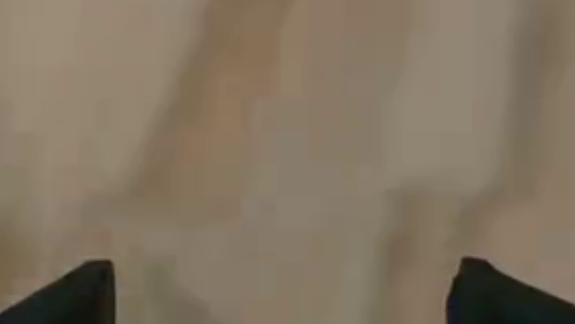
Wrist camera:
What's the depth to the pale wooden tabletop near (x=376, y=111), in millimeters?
In camera coordinates, the pale wooden tabletop near (x=376, y=111) has a depth of 218 millimeters.
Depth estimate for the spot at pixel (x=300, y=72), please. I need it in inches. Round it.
Measured from the camera, the spot at pixel (x=300, y=72) is 9 inches away.
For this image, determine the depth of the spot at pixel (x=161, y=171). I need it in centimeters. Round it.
The distance between the lens and the spot at pixel (x=161, y=171) is 20 centimeters.
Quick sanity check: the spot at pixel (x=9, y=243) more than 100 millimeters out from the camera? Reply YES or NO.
YES
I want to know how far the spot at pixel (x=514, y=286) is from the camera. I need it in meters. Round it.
The camera is separated from the spot at pixel (x=514, y=286) by 0.10 meters.
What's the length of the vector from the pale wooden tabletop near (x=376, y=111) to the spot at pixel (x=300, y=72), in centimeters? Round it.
The estimated distance from the spot at pixel (x=300, y=72) to the pale wooden tabletop near (x=376, y=111) is 3 centimeters.
